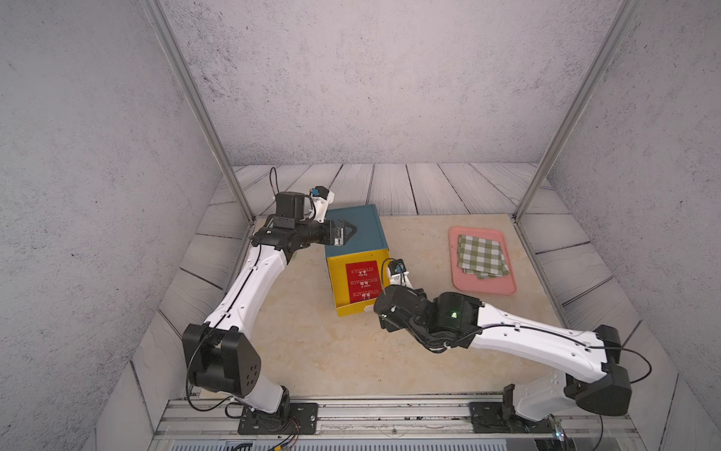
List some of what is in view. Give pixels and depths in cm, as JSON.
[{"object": "green checkered cloth", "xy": [481, 258], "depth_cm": 107.5}]
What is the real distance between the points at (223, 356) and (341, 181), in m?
0.834
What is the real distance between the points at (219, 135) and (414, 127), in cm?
67.6
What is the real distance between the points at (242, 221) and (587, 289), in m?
1.307
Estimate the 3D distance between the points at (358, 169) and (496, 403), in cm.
87.9
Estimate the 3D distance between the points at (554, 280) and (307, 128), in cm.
104.9
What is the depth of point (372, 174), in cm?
112.1
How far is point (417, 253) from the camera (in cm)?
111.2
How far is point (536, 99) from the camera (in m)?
0.900
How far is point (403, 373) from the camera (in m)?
0.829
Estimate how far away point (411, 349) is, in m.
0.870
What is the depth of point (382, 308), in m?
0.490
